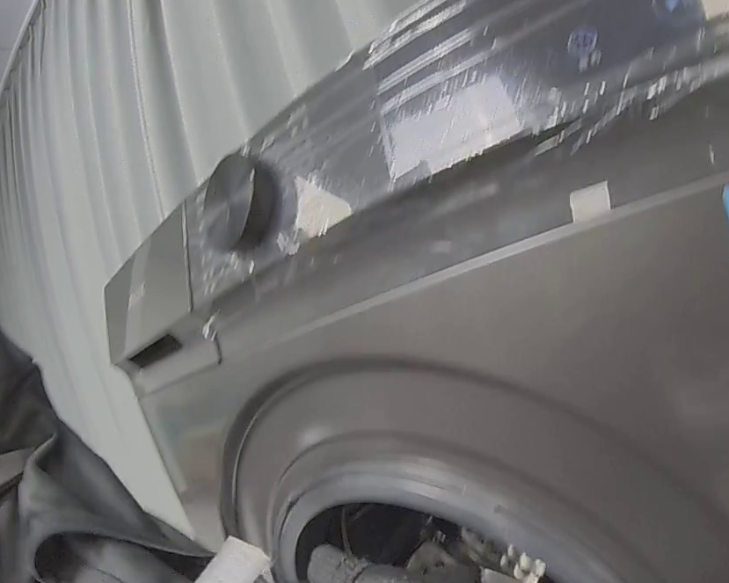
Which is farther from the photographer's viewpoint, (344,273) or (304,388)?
(304,388)

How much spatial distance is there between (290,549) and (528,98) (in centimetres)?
35.1

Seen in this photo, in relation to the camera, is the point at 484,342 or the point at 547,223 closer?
the point at 547,223

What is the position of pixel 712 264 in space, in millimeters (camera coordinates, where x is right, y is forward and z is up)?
(118, 128, 12)

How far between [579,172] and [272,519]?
34.7 cm

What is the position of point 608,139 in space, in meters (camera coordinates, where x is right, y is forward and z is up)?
(0.084, 0.144, 0.056)

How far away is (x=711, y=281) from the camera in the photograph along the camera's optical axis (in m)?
0.13

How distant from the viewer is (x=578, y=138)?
0.15 meters

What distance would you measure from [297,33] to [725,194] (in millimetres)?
1010

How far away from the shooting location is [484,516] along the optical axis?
8.31 inches

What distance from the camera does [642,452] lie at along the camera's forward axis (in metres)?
0.15

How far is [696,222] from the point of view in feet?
0.43

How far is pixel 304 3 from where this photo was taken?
928mm

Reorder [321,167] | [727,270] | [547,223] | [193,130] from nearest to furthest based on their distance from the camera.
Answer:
[727,270], [547,223], [321,167], [193,130]

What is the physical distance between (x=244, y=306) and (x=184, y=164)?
42.85 inches

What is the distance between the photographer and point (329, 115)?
0.758 feet

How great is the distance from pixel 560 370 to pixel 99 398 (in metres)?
2.21

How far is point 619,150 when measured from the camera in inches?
5.61

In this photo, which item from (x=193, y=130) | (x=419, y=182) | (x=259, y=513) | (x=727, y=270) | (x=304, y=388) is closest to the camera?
(x=727, y=270)

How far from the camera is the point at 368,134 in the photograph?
211mm

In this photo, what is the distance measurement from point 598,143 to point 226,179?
0.681 ft

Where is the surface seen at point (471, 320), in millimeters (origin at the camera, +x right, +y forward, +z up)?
(46, 194, -12)

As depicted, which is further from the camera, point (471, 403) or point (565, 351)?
point (471, 403)
